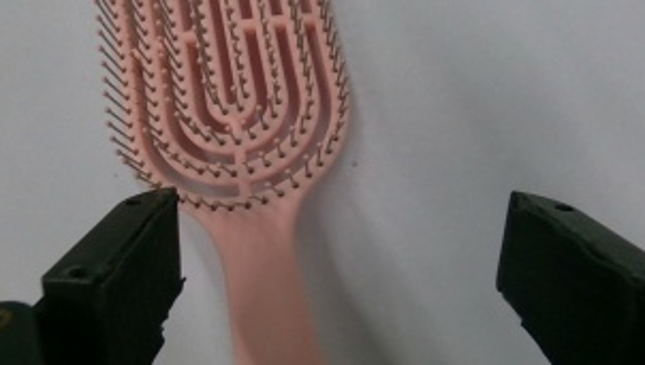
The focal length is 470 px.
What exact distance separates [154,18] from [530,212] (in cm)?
12.2

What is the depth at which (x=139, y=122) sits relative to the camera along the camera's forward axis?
0.15m

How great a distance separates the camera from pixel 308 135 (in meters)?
0.14

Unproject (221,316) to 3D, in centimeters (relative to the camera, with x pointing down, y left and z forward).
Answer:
(4.2, 3.2, 14.3)

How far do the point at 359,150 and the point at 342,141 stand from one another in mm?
14

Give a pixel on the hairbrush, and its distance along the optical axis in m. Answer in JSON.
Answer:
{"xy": [221, 65], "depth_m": 0.141}

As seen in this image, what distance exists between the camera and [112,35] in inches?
5.98

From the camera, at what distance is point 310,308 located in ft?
0.47

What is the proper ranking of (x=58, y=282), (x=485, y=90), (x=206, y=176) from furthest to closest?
1. (x=485, y=90)
2. (x=206, y=176)
3. (x=58, y=282)

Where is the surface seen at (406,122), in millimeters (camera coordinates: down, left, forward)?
(-20, -27, 154)

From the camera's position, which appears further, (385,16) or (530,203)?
(385,16)

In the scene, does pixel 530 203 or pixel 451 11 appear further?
pixel 451 11

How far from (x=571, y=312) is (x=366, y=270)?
73 mm

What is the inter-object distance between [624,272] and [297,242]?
94 mm

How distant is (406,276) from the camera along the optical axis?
14.7 cm

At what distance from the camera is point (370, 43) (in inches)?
6.21

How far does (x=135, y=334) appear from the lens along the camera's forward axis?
2.94 inches

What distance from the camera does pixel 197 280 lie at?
14.4cm
